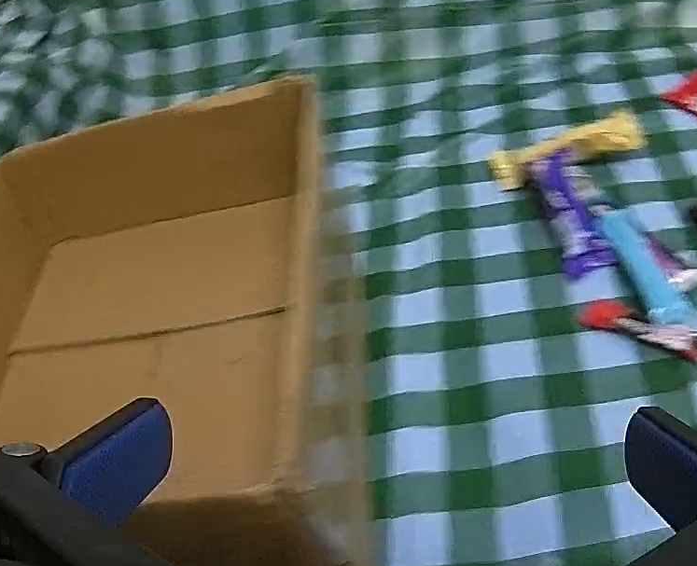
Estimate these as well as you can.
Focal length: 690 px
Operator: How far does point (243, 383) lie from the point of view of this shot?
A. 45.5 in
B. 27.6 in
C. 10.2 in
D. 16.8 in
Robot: D
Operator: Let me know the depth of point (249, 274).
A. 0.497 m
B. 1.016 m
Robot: A
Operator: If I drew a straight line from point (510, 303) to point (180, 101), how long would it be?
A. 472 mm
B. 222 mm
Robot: A
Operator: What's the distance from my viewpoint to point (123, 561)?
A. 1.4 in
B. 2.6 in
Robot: B
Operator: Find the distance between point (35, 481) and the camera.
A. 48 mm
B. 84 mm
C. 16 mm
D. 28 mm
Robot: B
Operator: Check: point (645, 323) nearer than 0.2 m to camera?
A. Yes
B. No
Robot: B
